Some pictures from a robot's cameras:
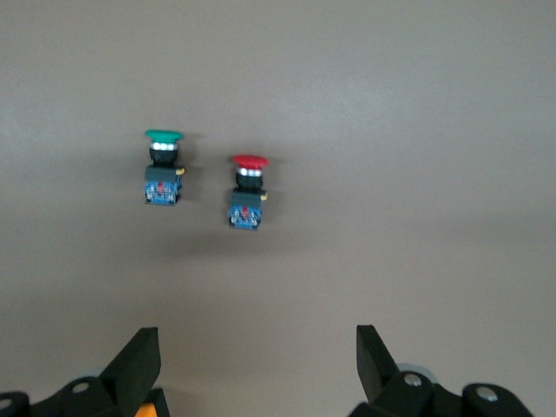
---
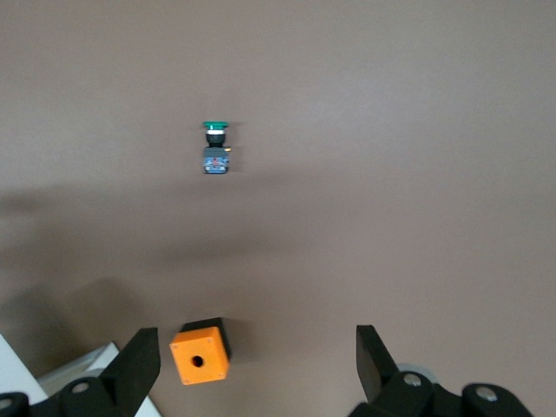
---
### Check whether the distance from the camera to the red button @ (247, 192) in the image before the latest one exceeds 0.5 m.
no

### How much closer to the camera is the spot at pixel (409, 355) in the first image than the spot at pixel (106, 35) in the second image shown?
0.073 m

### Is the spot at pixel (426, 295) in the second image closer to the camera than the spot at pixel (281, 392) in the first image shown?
no

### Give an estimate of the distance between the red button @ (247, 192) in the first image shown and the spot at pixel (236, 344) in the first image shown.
approx. 0.204 m

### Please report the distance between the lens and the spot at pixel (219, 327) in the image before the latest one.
approx. 0.426 m

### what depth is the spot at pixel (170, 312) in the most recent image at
approx. 0.598 m

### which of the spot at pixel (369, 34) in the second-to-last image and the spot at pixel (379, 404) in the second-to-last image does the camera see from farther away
the spot at pixel (369, 34) in the second-to-last image

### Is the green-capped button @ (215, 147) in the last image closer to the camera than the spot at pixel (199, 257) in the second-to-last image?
no

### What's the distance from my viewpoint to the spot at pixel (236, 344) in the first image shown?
approx. 0.431 m

